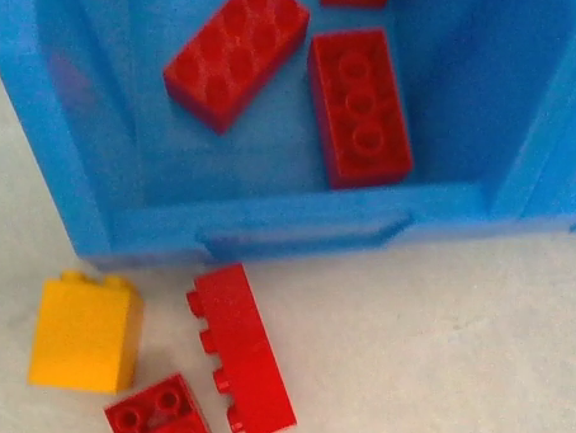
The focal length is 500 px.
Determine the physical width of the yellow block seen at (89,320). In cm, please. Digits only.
4
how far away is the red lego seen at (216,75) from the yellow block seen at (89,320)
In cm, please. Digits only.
11
